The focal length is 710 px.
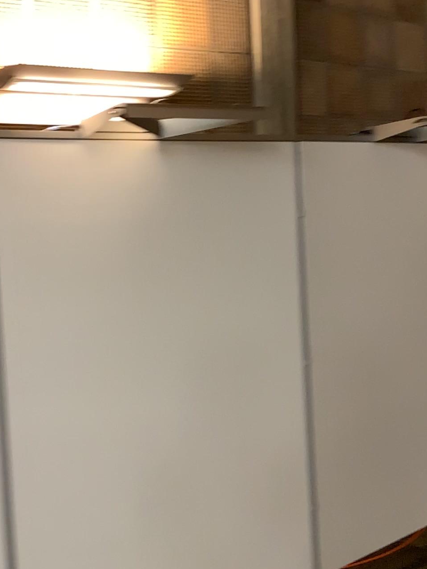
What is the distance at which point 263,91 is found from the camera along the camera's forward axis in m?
3.01

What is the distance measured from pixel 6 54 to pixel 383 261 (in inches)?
71.5

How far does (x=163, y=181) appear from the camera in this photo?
99.9 inches

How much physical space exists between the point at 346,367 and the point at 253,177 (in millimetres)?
942

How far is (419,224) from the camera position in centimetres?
336

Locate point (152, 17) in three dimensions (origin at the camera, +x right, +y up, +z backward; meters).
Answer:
(-0.24, 1.05, -2.75)

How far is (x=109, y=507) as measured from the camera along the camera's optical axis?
2505 mm

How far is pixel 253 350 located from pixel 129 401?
0.54 meters

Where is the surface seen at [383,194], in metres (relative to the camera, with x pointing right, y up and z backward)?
(0.76, 0.41, -3.19)

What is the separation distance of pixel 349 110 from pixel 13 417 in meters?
2.15

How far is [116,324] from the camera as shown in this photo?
248 centimetres

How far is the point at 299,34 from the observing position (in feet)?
10.4

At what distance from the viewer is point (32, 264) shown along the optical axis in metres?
2.30

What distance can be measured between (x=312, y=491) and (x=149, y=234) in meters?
1.30

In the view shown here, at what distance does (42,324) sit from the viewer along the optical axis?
91.9 inches

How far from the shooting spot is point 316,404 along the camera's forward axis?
297 centimetres

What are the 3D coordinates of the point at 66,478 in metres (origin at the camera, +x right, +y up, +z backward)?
(-0.50, -0.65, -2.41)

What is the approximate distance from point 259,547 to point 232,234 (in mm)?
1249
